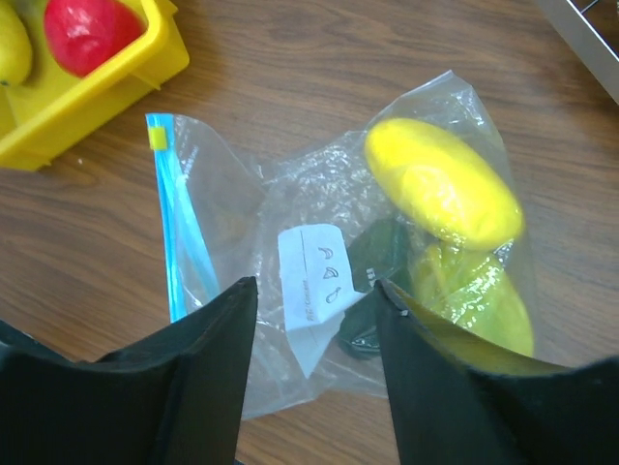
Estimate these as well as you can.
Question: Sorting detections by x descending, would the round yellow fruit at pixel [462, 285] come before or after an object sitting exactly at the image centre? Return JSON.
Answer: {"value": "before"}

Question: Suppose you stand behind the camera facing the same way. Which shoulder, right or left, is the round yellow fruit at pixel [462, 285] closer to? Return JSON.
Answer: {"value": "right"}

